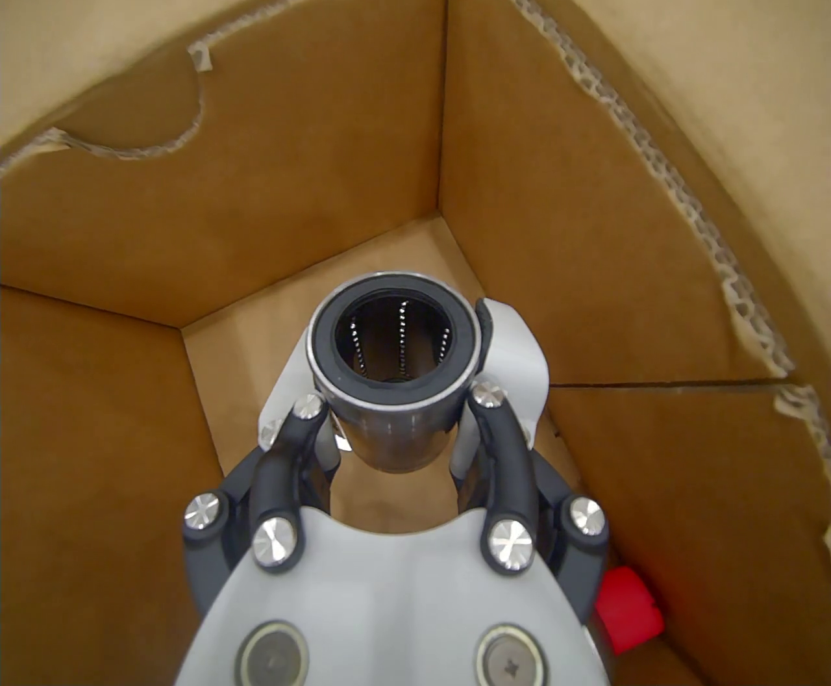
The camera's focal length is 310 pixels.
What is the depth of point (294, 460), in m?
0.074
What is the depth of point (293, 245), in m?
0.194
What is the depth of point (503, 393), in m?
0.088
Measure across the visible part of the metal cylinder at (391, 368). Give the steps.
True span ≈ 4.9 cm
Edge pixels: (307, 338), (464, 395)
Span in the image = √((464 − 307)² + (395 − 338)²) = 167 px
